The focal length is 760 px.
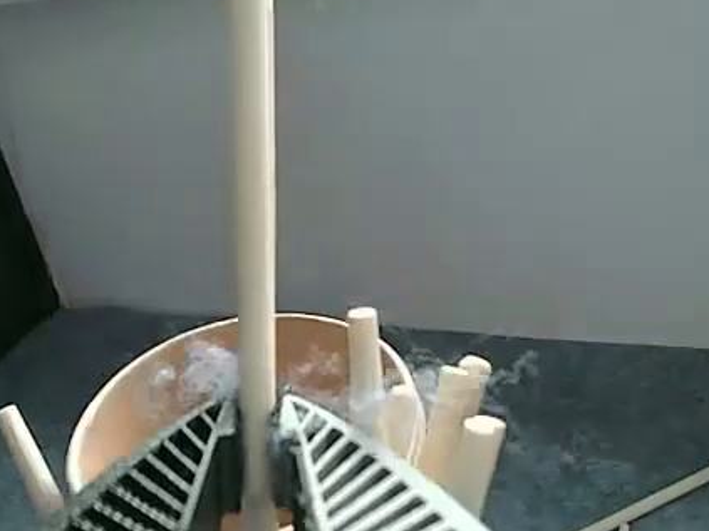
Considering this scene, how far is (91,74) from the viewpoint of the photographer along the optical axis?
1.591 feet

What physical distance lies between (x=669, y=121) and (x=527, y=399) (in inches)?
6.57

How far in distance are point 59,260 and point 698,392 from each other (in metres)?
0.445

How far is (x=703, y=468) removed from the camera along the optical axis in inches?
15.63

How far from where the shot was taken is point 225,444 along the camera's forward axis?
0.120 m

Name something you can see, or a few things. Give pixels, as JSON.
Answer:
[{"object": "paper cups", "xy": [128, 404]}, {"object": "wooden chopstick", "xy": [248, 146]}]

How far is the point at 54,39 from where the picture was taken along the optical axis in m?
0.477

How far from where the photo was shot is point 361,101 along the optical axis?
45.1 cm

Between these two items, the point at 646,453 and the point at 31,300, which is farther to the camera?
the point at 31,300

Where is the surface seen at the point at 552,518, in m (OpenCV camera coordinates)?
(0.093, 0.119, 0.369)

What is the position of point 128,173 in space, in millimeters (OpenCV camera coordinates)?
(-157, -64, 518)

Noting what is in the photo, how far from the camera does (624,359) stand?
1.556 feet

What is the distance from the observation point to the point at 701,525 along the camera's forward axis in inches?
14.37

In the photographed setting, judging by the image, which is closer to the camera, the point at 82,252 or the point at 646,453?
the point at 646,453

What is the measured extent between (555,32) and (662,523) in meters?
0.245

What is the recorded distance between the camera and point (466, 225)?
475 millimetres

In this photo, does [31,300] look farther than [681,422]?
Yes

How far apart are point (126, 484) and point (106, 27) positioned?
41.8 centimetres
